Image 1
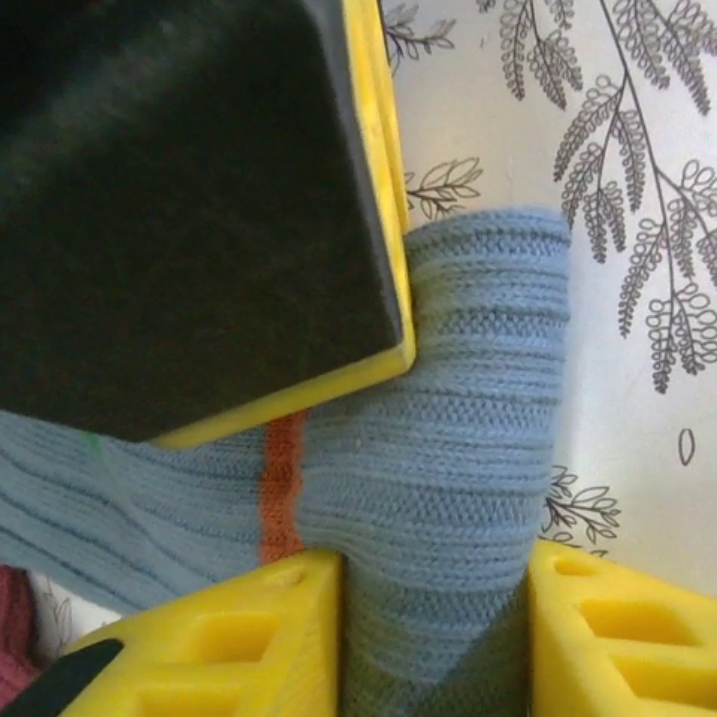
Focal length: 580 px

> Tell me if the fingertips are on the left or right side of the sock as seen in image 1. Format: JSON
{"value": "right"}
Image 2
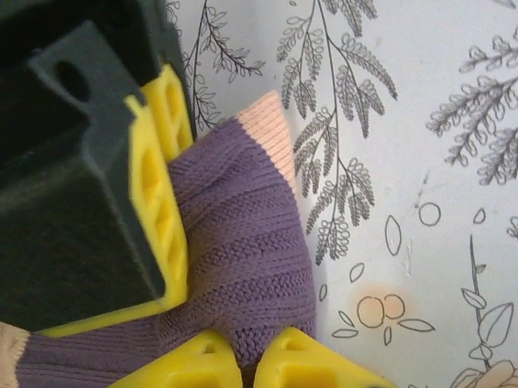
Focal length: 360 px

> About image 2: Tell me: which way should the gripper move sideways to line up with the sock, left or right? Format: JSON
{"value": "left"}
